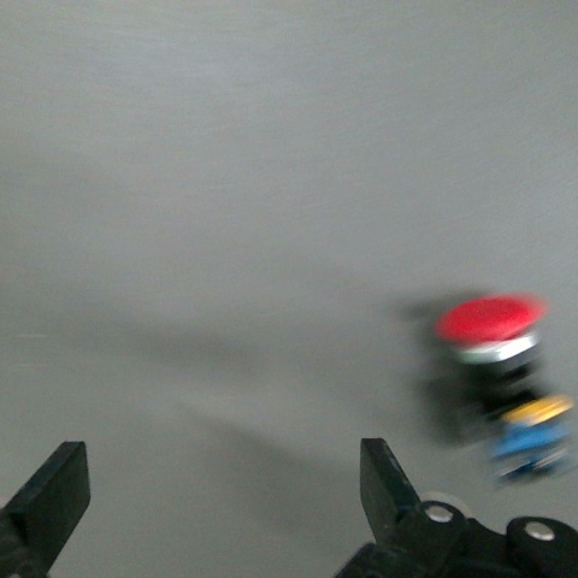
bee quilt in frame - Nope.
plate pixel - Plate not found.
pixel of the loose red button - (493, 361)
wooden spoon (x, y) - Not visible.
